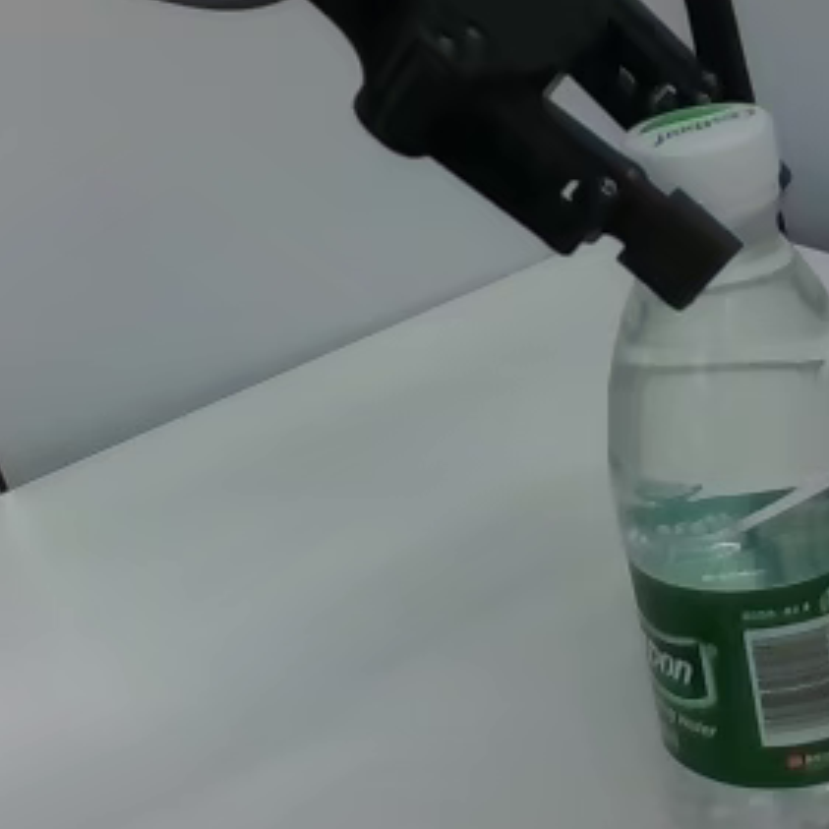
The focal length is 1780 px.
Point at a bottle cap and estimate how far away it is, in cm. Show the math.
Position in the image: (709, 151)
Edges: (661, 117), (779, 190)
Size in pixels = √((779 − 661)² + (190 − 117)²) = 139 px
Actual size ≈ 2.9 cm
Depth = focal length × actual size ÷ size in pixels = 1780 × 2.9 ÷ 139 = 37.1 cm
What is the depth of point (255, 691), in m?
0.59
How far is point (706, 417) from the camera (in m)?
0.39
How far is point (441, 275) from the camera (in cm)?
89.2
